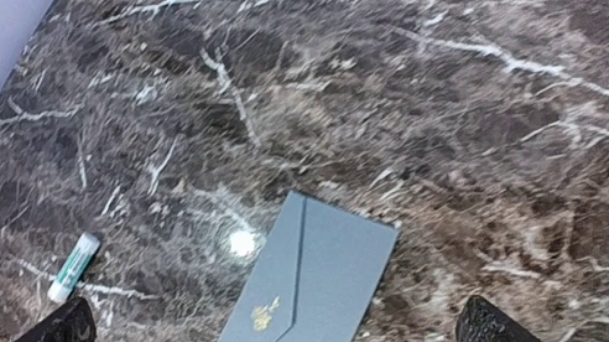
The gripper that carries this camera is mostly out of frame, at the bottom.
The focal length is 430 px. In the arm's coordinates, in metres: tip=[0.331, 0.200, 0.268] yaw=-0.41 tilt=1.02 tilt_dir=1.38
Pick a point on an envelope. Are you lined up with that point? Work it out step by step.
Envelope: pixel (292, 324)
Where the gripper would land, going straight down: (385, 330)
Offset right in the picture ≈ -0.077 m
Offset up in the picture ≈ 0.010 m
Picture right, in the arm's axes = (cos(yaw), sin(yaw)) = (cos(-0.41), sin(-0.41)) = (0.917, -0.399)
Picture up, in the arm's axes = (-sin(yaw), cos(yaw)) = (0.399, 0.917)
Move = offset right × picture right + offset up × picture up = -0.077 × (0.917, -0.399) + 0.010 × (0.399, 0.917) = (-0.067, 0.040) m
New position = tip + move = (0.331, 0.200) + (-0.067, 0.040) = (0.264, 0.240) m
Length of the move = √((-0.067)² + 0.040²) = 0.078 m
Lined up (within 0.02 m)? 0.078 ≥ 0.02, so no
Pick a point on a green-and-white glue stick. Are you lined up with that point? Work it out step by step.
Green-and-white glue stick: pixel (86, 247)
Where the gripper would land, going straight down: (385, 330)
Offset right in the picture ≈ -0.316 m
Offset up in the picture ≈ 0.084 m
Picture right, in the arm's axes = (cos(yaw), sin(yaw)) = (cos(-0.41), sin(-0.41)) = (0.917, -0.399)
Picture up, in the arm's axes = (-sin(yaw), cos(yaw)) = (0.399, 0.917)
Move = offset right × picture right + offset up × picture up = -0.316 × (0.917, -0.399) + 0.084 × (0.399, 0.917) = (-0.256, 0.203) m
New position = tip + move = (0.331, 0.200) + (-0.256, 0.203) = (0.075, 0.403) m
Length of the move = √((-0.256)² + 0.203²) = 0.327 m
Lined up (within 0.02 m)? 0.327 ≥ 0.02, so no
